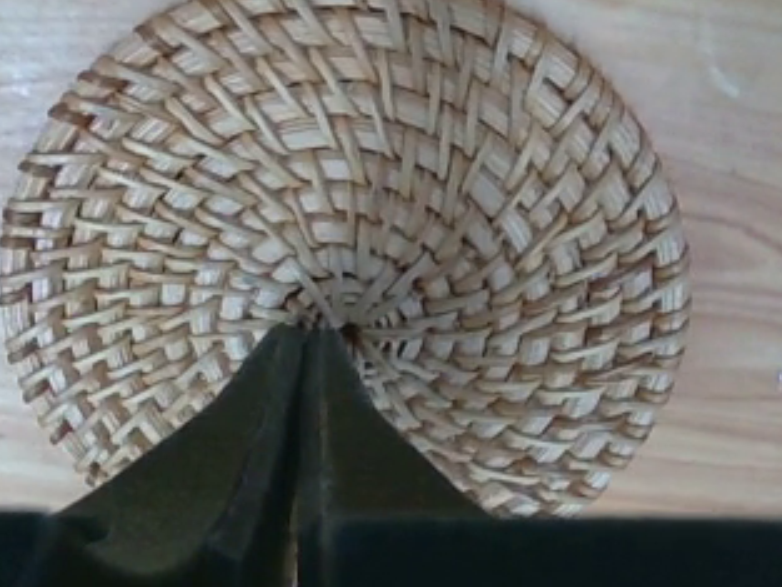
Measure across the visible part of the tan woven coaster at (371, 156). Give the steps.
Physical size ≈ 10.4 cm
Edges: (7, 211), (685, 259)
Apparent size = √((685 - 7)² + (259 - 211)²) = 680 px
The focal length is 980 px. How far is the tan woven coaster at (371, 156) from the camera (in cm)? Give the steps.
Depth = focal length · physical size / apparent size = 980 · 10.4 / 680 = 15.0 cm
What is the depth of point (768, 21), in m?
0.14
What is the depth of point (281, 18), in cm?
13.6
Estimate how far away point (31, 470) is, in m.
0.17
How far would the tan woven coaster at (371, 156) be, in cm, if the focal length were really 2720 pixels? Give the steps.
Depth = focal length · physical size / apparent size = 2720 · 10.4 / 680 = 41.6 cm
